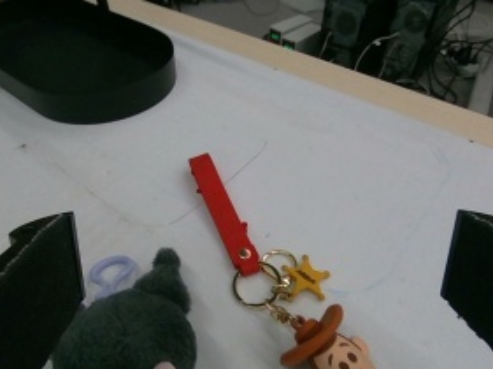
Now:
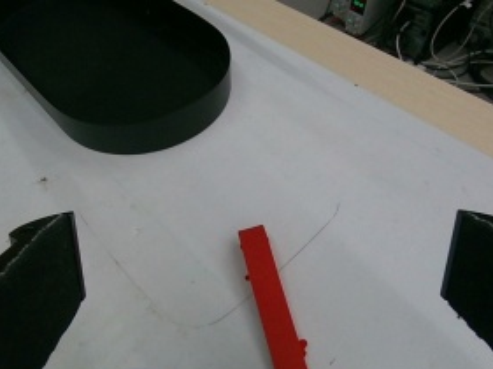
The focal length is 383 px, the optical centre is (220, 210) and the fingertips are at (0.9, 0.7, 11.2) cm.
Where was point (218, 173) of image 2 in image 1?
[170, 130]
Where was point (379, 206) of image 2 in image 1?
[298, 140]
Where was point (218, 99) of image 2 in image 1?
[166, 81]
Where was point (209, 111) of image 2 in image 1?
[159, 88]
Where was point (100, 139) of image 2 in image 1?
[72, 111]
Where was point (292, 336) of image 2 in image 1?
[235, 220]
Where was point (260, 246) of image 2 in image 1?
[207, 168]
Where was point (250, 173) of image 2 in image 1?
[195, 128]
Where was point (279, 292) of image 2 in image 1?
[225, 196]
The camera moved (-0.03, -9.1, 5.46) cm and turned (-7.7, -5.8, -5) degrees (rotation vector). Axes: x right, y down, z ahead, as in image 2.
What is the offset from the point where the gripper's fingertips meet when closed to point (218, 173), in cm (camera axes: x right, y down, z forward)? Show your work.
Same point in image 1: (170, 130)
Lens distortion: small
With the camera's turn undone = (170, 130) rotated by (7.7, 5.8, 5) degrees = (218, 73)
Parallax in y = 73 − 173 = -100 px
Pixels from centre = 73 − 210 = -137 px
Depth = (focal length × move down − pixels from centre × move ahead) / parallax = (383 × (-9.1) − (-137) × 5.46) / (-100) = (-3485.3 − (-748.02)) / (-100) = -2737.28 / (-100) = 27.4 cm
Right of the camera = (x − centre x) × depth / focal length = (218 − 220) × 27.4 / 383 = -0.1 cm
Down from the camera = (y − centre y) × depth / focal length = (173 − 210) × 27.4 / 383 = -2.6 cm
From the fingertips = (right, down, depth) − fingertips = (-0.1, -2.6, 27.4) − (0.9, 0.7, 11.2) = (-1.0, -3.3, 16.2) cm
Between the fingers? no
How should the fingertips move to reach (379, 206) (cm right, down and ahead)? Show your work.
Same point in image 1: (298, 140)
Lens distortion: small
With the camera's turn undone = (298, 140) rotated by (7.7, 5.8, 5) degrees = (351, 92)
Parallax in y = 92 − 206 = -114 px
Pixels from centre = 92 − 210 = -118 px
Depth = (focal length × move down − pixels from centre × move ahead) / parallax = (383 × (-9.1) − (-118) × 5.46) / (-114) = (-3485.3 − (-644.28)) / (-114) = -2841.02 / (-114) = 24.9 cm
Right of the camera = (x − centre x) × depth / focal length = (379 − 220) × 24.9 / 383 = 10.3 cm
Down from the camera = (y − centre y) × depth / focal length = (206 − 210) × 24.9 / 383 = -0.3 cm
From the fingertips = (right, down, depth) − fingertips = (10.3, -0.3, 24.9) − (0.9, 0.7, 11.2) = (9.4, -1.0, 13.7) cm
Between the fingers? no
